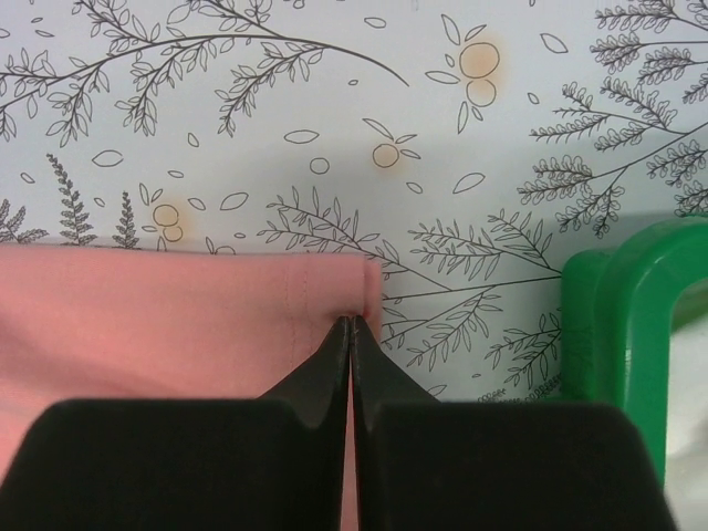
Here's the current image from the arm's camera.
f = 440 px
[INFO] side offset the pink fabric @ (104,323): left: 0.09m
